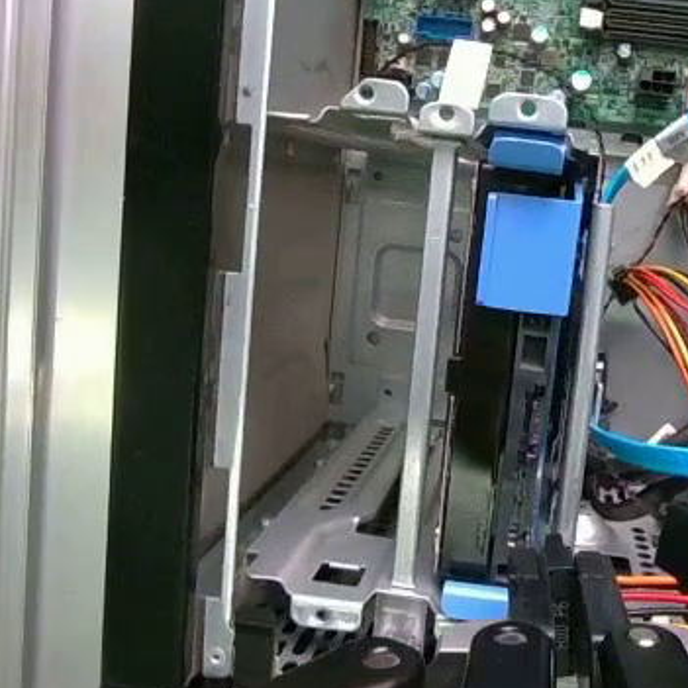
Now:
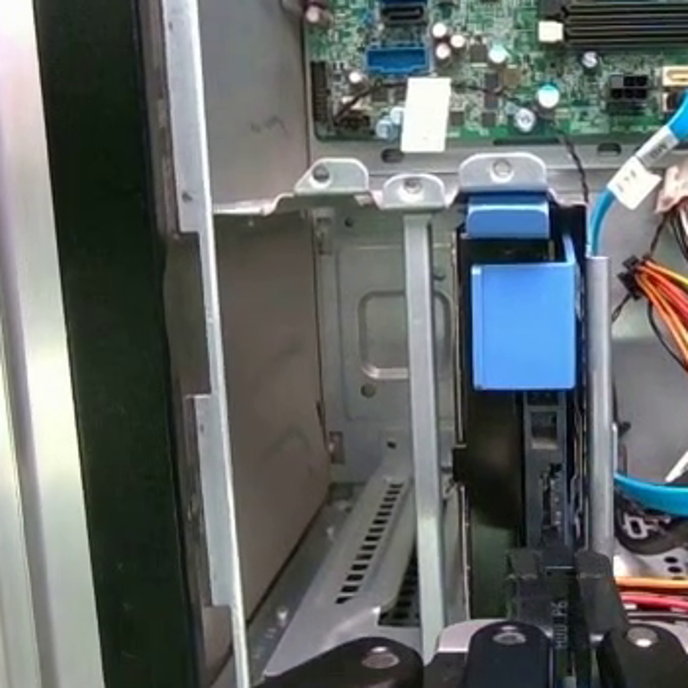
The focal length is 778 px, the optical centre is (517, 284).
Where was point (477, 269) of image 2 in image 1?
[493, 195]
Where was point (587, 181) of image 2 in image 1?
[606, 166]
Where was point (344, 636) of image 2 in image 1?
[325, 541]
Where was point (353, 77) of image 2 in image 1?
[402, 38]
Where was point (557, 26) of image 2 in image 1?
[598, 15]
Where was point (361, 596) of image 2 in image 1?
[343, 507]
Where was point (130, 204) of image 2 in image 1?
[196, 90]
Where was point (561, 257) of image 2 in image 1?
[570, 197]
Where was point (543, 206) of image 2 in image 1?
[561, 147]
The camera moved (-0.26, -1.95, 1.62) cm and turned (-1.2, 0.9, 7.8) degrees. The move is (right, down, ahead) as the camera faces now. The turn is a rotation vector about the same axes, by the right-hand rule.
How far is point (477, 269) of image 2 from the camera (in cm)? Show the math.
In image 1: (493, 195)
Lens distortion: small
Without the rotation = (493, 195) rotated by (1.2, -0.9, -7.8) degrees = (468, 183)
Parallax in y = 183 - 269 = -86 px
Pixels from centre = 183 - 284 = -101 px
Depth = (focal length * move down - pixels from centre * move ahead) / parallax = (778 * (-1.95) - (-101) * 1.62) / (-86) = (-1517.1 - (-163.62)) / (-86) = -1353.48 / (-86) = 15.7 cm
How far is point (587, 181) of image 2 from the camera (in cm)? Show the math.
In image 1: (606, 166)
Lens distortion: small
Without the rotation = (606, 166) rotated by (1.2, -0.9, -7.8) degrees = (576, 139)
Parallax in y = 139 - 181 = -42 px
Pixels from centre = 139 - 284 = -145 px
Depth = (focal length * move down - pixels from centre * move ahead) / parallax = (778 * (-1.95) - (-145) * 1.62) / (-42) = (-1517.1 - (-234.9)) / (-42) = -1282.2 / (-42) = 30.5 cm
